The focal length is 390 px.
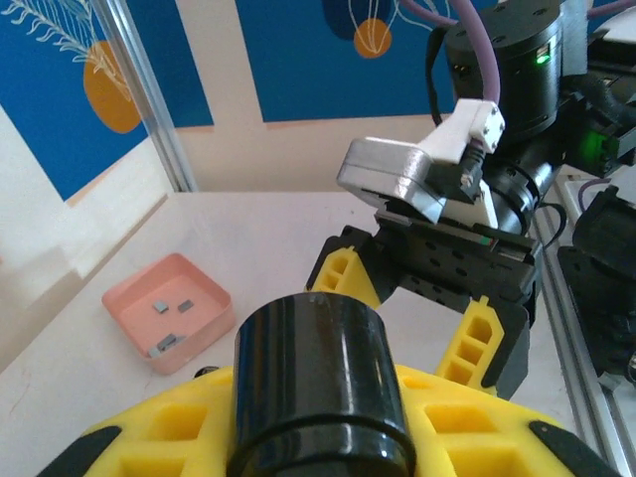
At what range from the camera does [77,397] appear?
18.92 inches

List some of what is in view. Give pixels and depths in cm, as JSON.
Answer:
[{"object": "pink tray", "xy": [204, 336], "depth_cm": 49.5}]

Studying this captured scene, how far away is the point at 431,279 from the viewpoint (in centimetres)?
24.0

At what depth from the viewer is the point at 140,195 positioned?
80.5 cm

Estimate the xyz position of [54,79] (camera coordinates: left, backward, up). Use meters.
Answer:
(0.421, -0.615, 0.251)

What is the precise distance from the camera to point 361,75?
26.74 inches

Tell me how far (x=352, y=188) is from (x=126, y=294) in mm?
514

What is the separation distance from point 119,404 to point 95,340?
131 mm

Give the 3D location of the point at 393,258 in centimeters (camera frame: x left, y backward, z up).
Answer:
(-4.8, -25.5, -1.4)

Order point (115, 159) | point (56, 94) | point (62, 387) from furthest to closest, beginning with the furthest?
point (115, 159)
point (56, 94)
point (62, 387)

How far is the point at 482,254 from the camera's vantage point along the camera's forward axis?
7.59 inches

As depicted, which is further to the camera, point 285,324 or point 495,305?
point 495,305

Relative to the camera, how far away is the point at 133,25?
28.36 inches

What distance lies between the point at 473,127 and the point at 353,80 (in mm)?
578

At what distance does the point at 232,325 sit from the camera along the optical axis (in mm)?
529

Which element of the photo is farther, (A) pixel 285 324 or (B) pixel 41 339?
(B) pixel 41 339

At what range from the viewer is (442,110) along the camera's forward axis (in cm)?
68.1

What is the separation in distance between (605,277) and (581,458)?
479 millimetres
